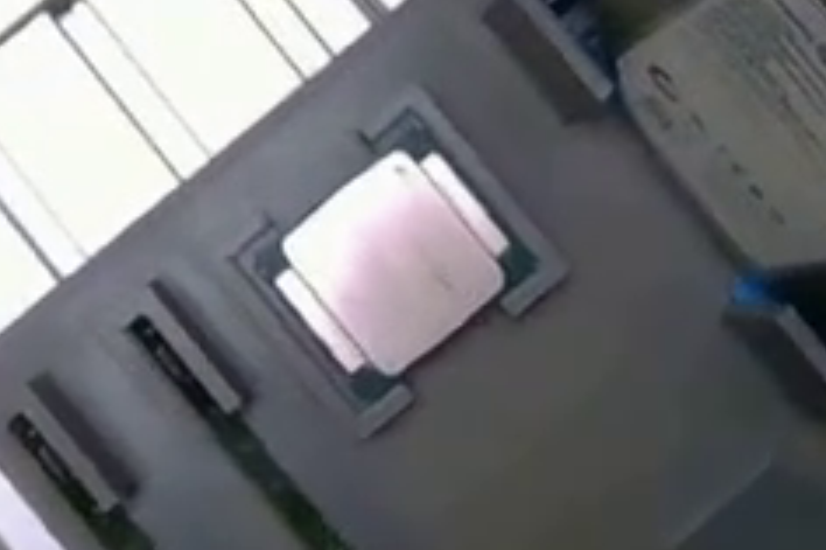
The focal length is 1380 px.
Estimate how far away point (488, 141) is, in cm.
33.5
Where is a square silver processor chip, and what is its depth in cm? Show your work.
Location: (393, 260)
Edges: (312, 330), (473, 200)
Apparent span = √((473 − 312)² + (330 − 200)²) = 207 px
Real span ≈ 4.8 cm
Distance from the camera = focal length × real span ÷ apparent span = 1380 × 4.8 ÷ 207 = 32.0 cm
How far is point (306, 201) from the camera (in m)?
0.334
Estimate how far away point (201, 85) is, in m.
0.345
